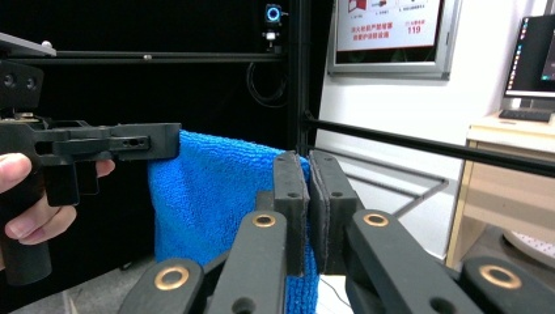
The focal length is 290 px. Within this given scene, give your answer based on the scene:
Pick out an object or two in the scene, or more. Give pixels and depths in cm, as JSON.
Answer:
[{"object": "wall poster", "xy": [390, 30], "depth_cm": 127.8}, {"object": "fabric", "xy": [216, 196], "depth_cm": 16.7}]

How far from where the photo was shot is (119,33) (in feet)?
3.218

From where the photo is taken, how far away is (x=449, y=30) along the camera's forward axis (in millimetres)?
1108

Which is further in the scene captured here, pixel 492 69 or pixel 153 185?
pixel 492 69

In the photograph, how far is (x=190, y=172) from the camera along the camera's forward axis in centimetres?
18.2

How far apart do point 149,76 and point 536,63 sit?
5.445 feet

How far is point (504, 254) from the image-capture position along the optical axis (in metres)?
1.476

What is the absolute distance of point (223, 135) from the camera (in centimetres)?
139.3

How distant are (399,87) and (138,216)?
4.371ft

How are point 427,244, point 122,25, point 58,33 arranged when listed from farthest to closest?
point 427,244, point 122,25, point 58,33

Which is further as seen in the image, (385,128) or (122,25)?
(385,128)

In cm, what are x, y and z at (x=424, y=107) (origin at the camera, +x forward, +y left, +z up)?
(125.4, -65.4, 21.6)

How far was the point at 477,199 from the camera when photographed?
1215mm

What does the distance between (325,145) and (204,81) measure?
83.4cm

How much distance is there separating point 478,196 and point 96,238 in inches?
63.98

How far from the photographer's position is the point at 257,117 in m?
1.493

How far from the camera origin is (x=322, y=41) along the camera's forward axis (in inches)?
53.79

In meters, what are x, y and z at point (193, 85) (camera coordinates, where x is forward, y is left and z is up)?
(1.227, 0.362, 0.307)
